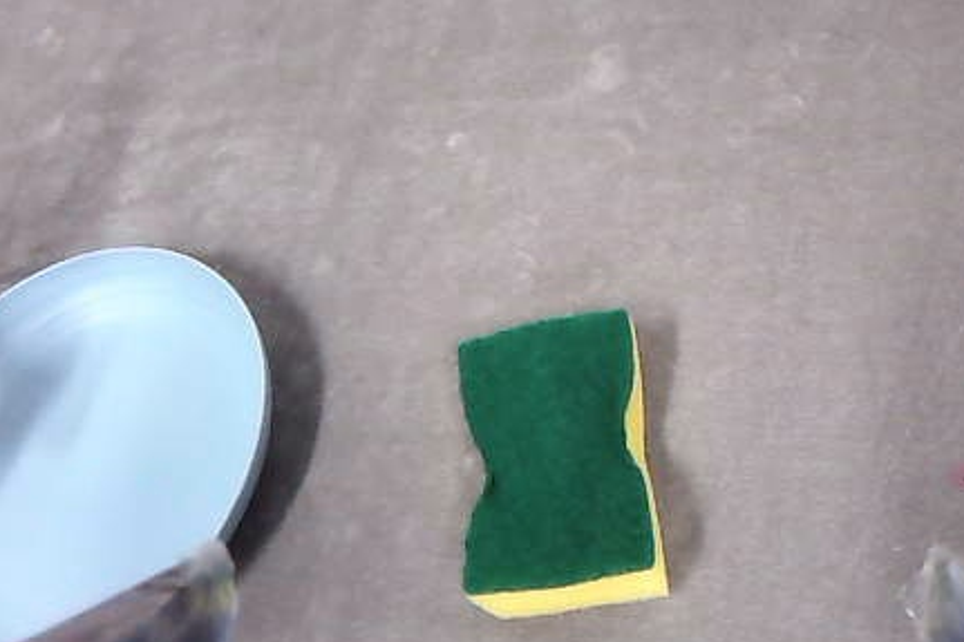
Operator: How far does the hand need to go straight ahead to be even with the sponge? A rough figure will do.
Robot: approximately 20 centimetres
